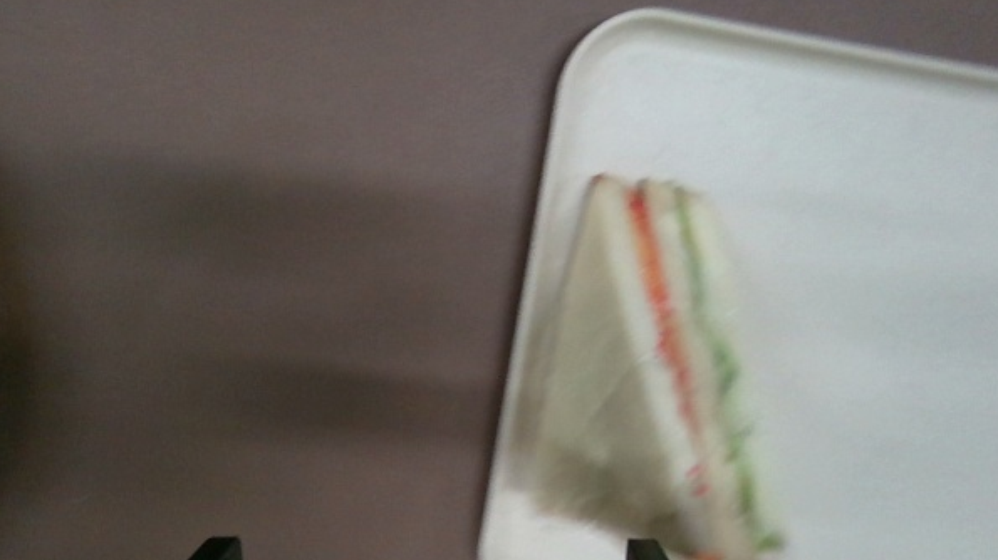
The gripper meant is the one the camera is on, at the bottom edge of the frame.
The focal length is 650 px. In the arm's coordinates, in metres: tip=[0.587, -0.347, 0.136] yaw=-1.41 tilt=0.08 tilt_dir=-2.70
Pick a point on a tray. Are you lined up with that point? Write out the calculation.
Tray: at (857, 170)
Where the gripper would land: (452, 386)
Offset right in the picture: about 0.171 m
Offset up in the picture: about 0.093 m
Picture right, in the arm's axes = (cos(yaw), sin(yaw)) = (cos(-1.41), sin(-1.41)) = (0.160, -0.987)
Picture up, in the arm's axes = (-sin(yaw), cos(yaw)) = (0.987, 0.160)
Move = offset right * picture right + offset up * picture up = 0.171 * (0.160, -0.987) + 0.093 * (0.987, 0.160) = (0.119, -0.154) m
Goal = tip + move = (0.587, -0.347) + (0.119, -0.154) = (0.706, -0.501) m
Length of the move = sqrt(0.119^2 + (-0.154)^2) = 0.195 m
Lined up (within 0.02 m)? 0.195 >= 0.02, so no
